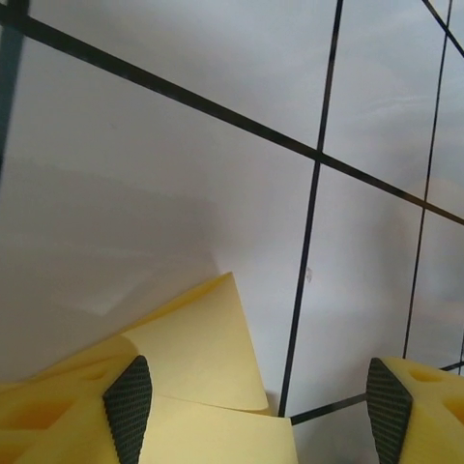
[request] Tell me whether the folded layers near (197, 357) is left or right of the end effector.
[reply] left
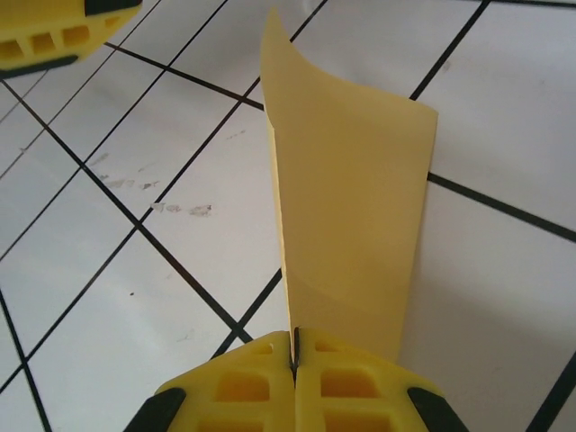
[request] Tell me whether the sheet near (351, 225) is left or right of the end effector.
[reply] right
